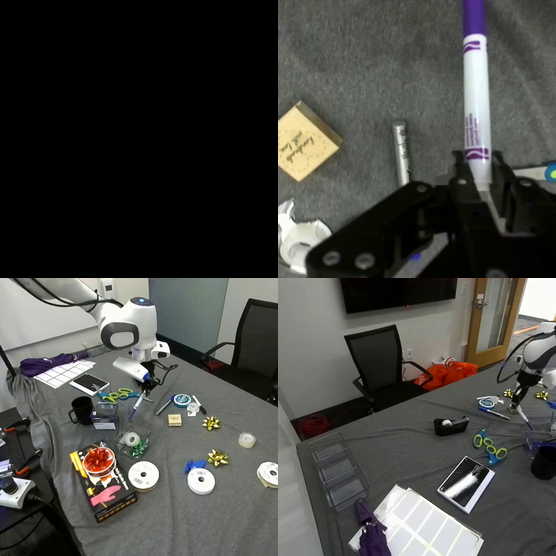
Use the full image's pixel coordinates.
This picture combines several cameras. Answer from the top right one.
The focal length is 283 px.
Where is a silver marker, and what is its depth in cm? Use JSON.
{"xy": [401, 153], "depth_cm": 27.4}
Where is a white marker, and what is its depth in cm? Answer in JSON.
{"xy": [477, 89], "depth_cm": 16.5}
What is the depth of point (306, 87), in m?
0.252
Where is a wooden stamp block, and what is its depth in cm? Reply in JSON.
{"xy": [296, 143], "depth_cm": 24.5}
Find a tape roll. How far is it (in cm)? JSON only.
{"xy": [301, 242], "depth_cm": 29.7}
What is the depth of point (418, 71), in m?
0.253
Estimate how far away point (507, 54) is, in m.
0.253
